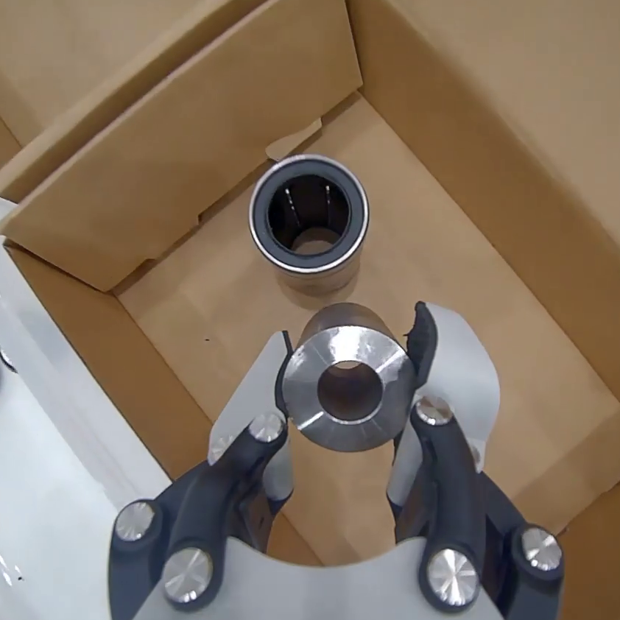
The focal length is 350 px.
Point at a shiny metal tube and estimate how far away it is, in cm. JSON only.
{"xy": [309, 211], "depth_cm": 17.0}
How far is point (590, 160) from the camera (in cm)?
13.3
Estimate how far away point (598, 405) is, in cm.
20.2
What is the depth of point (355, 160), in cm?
21.3
